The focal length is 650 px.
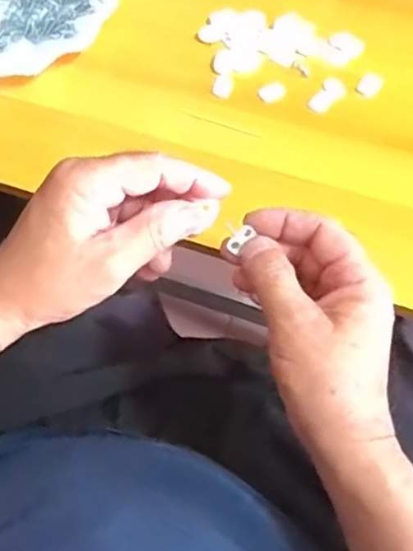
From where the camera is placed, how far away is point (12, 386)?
468mm

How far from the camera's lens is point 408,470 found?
33.2cm

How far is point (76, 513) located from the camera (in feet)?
1.023

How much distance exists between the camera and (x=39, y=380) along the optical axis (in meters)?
0.473

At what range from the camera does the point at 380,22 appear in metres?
0.534

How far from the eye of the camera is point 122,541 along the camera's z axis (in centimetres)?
30.6

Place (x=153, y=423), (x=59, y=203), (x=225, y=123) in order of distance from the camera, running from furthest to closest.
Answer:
(x=225, y=123), (x=153, y=423), (x=59, y=203)

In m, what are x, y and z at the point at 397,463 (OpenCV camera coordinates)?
(0.093, 0.091, 0.332)

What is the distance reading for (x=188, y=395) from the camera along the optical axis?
45.4cm

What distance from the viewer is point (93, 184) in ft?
1.082

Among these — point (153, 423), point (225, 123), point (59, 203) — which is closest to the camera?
point (59, 203)

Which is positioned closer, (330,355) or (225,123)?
(330,355)

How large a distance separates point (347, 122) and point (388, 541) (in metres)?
0.300

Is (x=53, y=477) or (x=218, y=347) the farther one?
(x=218, y=347)

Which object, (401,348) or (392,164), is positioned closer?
(392,164)

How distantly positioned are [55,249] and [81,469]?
0.120 metres

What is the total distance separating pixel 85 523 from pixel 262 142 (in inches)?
11.97

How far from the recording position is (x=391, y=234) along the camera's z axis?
47.2 cm

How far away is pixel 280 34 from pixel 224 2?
0.181 feet

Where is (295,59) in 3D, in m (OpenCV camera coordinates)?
(0.072, -0.175, 0.523)

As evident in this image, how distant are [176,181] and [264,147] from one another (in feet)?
0.552

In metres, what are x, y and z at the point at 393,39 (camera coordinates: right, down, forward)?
(0.151, -0.190, 0.524)

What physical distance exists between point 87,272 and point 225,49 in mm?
278
